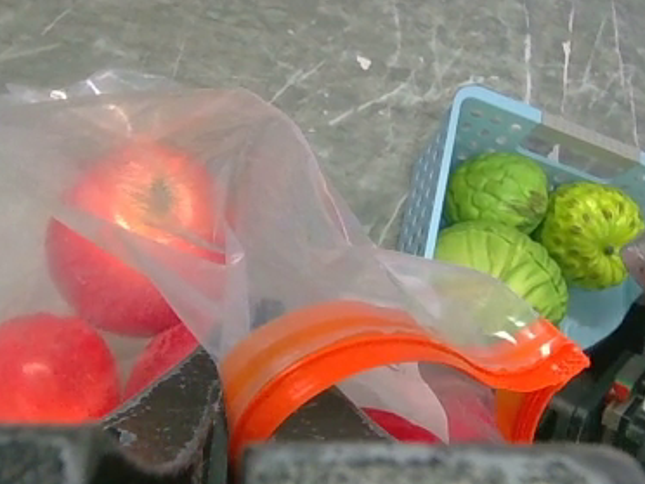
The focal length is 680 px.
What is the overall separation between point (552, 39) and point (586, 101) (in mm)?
67

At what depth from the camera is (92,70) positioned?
470mm

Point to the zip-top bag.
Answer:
(65,143)

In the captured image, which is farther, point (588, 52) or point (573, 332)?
point (588, 52)

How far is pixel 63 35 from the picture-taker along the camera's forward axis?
0.471m

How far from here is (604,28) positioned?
25.54 inches

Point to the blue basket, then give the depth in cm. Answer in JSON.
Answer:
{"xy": [434, 169], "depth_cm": 44.6}

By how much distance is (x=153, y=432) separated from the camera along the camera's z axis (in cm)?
7.6

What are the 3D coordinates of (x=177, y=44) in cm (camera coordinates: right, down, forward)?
(-10.8, -14.7, 49.8)

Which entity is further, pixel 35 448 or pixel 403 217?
pixel 403 217

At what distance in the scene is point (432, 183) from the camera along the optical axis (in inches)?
17.33

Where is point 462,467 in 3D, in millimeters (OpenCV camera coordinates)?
(7, 12, 36)

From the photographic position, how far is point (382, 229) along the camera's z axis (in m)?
0.496

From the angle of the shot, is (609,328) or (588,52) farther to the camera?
(588,52)

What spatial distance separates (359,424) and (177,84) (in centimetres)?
43.6

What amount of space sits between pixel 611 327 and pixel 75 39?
0.449 m

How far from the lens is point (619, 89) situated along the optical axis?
2.055 feet

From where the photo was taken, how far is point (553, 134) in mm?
467

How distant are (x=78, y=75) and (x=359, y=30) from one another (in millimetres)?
228
